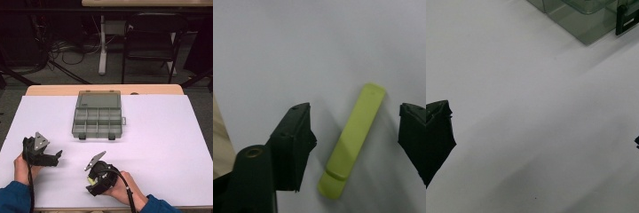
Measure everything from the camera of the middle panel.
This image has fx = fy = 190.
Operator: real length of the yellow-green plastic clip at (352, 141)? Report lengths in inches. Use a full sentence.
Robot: The length of the yellow-green plastic clip at (352, 141) is about 2.8 in.
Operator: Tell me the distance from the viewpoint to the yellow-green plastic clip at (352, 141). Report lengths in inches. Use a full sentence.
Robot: The estimated depth of the yellow-green plastic clip at (352, 141) from the camera is 4.3 in.
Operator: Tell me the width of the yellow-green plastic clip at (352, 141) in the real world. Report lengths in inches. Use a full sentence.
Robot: Side to side, the width of the yellow-green plastic clip at (352, 141) is about 0.5 in.
